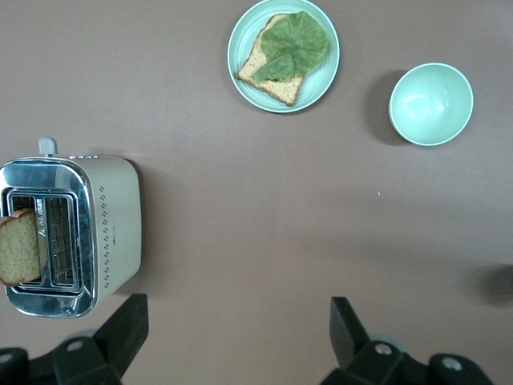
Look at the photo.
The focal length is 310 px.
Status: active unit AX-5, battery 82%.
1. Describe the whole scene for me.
A cream and chrome toaster with a slice of bread sticking out of one slot sits on the left of a plain greyish-brown surface. Near the top is a pale green plate holding a slice of bread with a green leaf on it, and to its right is an empty bowl of a similar green. Two dark gripper parts reach in from the bottom edge.
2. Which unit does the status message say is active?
Unit AX-5
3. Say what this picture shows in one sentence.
It shows a robot gripper's view of a table with a toaster holding bread, a plate of bread topped with a green leaf, and an empty mint-green bowl.
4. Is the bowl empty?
Yes, the bowl looks empty.
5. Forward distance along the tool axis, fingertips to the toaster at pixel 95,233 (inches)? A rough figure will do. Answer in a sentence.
Only counting the approach direction, the toaster at pixel 95,233 is forward of the fingertip plane by 12 inches.
